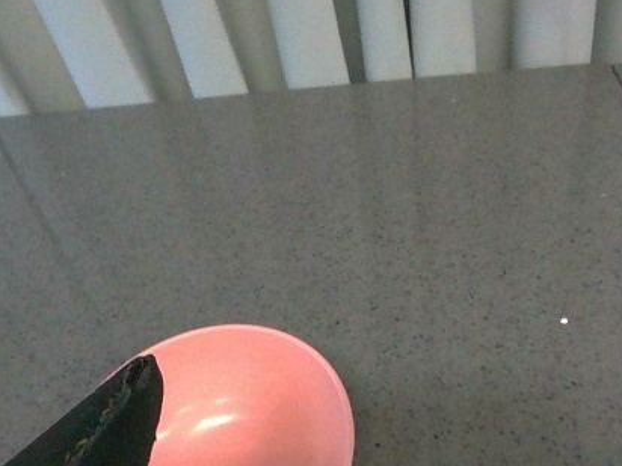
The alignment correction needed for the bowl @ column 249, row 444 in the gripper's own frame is 0.05 m left and 0.18 m down.
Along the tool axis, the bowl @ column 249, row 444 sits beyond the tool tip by 0.14 m.
